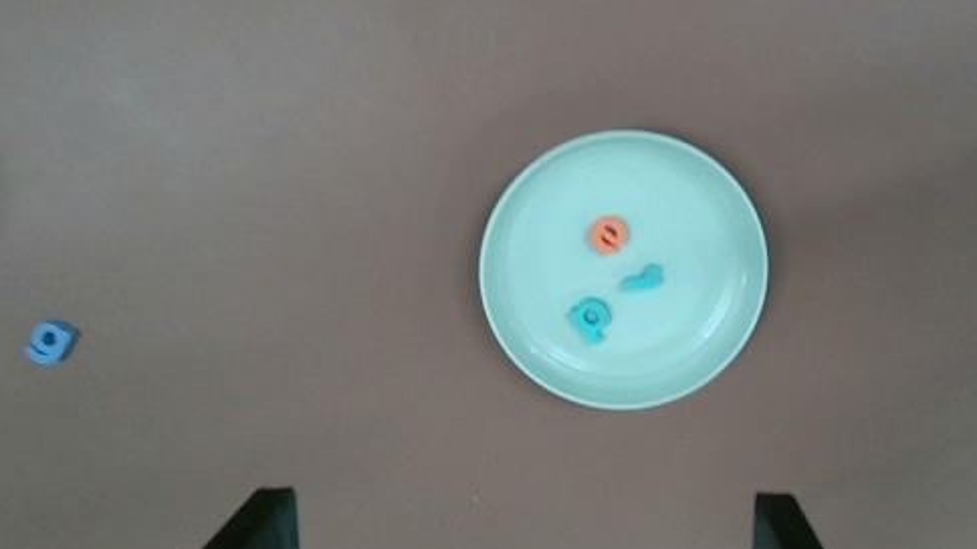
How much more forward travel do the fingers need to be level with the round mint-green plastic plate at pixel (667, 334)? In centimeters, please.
39.9 centimeters
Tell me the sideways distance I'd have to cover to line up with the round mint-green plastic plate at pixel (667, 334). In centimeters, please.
right: 7.5 centimeters
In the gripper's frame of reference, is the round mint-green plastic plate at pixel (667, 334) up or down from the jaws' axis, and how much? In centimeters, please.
down: 6.4 centimeters
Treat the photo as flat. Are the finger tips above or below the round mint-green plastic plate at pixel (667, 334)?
below
